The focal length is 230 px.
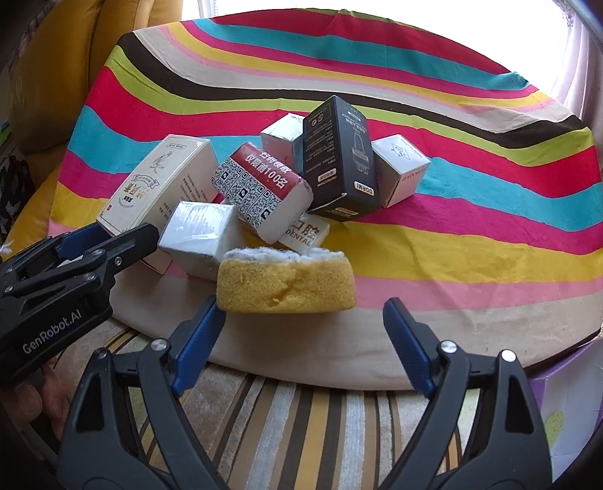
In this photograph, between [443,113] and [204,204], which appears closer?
[204,204]

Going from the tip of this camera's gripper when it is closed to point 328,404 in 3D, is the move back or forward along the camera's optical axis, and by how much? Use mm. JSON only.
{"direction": "back", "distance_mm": 21}

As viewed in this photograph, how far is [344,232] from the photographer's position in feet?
0.55

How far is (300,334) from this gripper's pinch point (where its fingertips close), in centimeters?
2.3

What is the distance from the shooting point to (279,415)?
0.10 meters

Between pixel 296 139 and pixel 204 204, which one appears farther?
pixel 296 139

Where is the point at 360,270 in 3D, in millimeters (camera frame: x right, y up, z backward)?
(38, -24, -153)

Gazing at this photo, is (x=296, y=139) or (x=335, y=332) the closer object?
(x=335, y=332)

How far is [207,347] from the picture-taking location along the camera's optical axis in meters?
0.08

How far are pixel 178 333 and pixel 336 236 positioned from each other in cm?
12.3

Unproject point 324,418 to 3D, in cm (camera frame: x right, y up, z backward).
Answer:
(1.1, -10.1, -9.8)

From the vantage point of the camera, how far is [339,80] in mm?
352

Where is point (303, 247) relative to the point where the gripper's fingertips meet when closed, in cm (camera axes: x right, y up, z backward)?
(-0.2, 2.9, -1.5)

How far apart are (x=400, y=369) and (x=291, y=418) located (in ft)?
0.23

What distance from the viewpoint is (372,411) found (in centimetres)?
10.2

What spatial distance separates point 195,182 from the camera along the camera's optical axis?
0.490ft

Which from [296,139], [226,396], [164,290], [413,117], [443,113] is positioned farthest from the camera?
[443,113]

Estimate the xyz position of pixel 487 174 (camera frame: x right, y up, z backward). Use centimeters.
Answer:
(23.2, 7.7, -22.2)

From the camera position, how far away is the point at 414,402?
10.5cm

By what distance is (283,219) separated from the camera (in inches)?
5.17

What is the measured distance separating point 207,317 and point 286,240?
7.2cm

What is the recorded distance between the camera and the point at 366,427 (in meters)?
0.09

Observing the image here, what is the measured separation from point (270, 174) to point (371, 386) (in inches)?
5.47

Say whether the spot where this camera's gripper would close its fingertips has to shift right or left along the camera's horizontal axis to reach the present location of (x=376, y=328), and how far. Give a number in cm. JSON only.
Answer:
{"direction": "right", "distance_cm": 4.3}

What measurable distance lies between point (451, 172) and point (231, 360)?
0.27m

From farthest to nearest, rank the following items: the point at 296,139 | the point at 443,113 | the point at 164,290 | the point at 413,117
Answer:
the point at 443,113 → the point at 413,117 → the point at 296,139 → the point at 164,290

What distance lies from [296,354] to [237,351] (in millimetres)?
36
